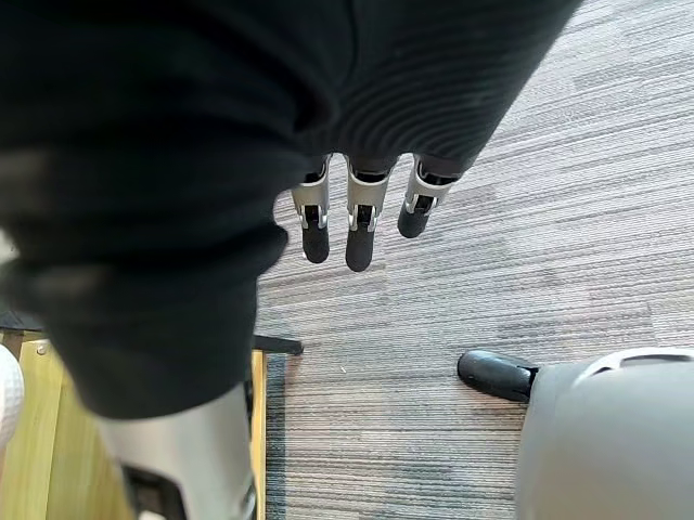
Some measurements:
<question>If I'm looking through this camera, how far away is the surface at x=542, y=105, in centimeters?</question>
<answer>59.8 centimeters.</answer>
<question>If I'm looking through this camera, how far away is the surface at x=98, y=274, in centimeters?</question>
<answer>4.3 centimeters.</answer>
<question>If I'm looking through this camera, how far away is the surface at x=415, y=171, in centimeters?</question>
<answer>12.5 centimeters.</answer>
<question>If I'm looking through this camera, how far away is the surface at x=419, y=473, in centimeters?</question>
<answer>53.6 centimeters.</answer>
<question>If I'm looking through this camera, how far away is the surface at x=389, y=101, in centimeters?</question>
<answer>6.2 centimeters.</answer>
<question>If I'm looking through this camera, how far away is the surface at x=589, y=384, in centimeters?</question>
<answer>14.0 centimeters.</answer>
